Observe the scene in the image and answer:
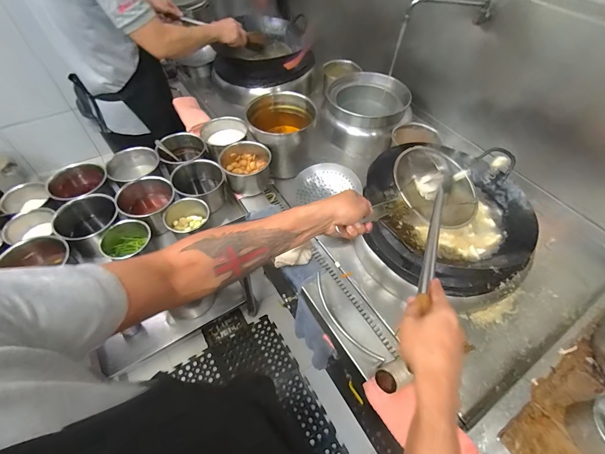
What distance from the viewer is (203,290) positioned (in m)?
0.406

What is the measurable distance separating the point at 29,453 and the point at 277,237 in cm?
31.7

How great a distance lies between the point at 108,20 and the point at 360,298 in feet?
3.637

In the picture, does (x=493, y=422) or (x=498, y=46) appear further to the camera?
(x=498, y=46)

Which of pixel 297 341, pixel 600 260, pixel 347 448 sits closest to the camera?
pixel 600 260

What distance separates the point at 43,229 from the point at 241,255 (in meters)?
0.793

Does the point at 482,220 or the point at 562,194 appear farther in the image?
the point at 562,194

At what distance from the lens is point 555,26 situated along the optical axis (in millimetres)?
916

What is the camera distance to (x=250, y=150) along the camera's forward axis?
97.9 centimetres

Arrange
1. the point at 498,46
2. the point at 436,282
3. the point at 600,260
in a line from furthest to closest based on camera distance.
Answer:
the point at 498,46 → the point at 600,260 → the point at 436,282

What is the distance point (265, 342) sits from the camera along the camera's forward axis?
144.1cm

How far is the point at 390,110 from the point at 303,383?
124.6cm

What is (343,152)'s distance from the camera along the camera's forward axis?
1.226m

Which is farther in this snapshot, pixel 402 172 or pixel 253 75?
pixel 253 75

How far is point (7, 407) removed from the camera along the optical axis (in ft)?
0.565

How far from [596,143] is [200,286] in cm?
127.9

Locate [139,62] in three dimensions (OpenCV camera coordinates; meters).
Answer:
(-0.569, -0.572, 1.039)

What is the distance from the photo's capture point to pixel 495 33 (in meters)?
0.995

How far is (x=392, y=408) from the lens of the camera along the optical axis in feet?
1.954

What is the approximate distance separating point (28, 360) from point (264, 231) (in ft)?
0.909

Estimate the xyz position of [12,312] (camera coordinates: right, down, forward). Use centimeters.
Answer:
(-21.5, 6.3, 22.1)

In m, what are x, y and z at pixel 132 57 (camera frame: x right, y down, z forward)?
(-0.581, -0.578, 1.019)

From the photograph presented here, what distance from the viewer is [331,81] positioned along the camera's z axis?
1258mm
